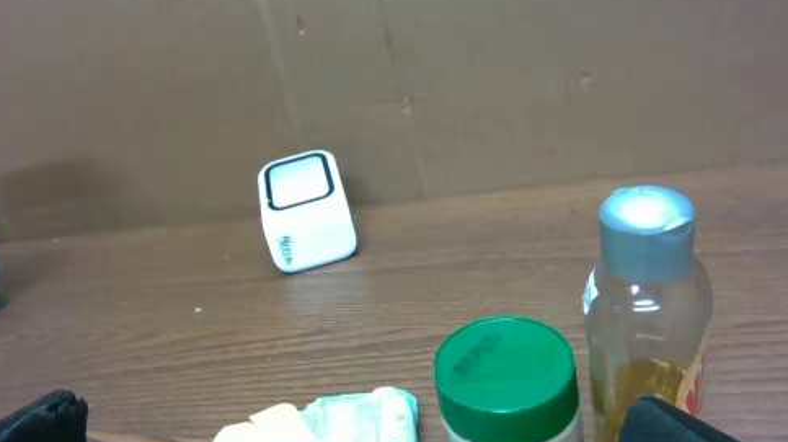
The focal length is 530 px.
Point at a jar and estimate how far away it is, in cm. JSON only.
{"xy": [503, 362], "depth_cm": 24.5}
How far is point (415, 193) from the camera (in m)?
0.651
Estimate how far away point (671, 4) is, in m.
0.483
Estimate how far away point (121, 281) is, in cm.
64.2
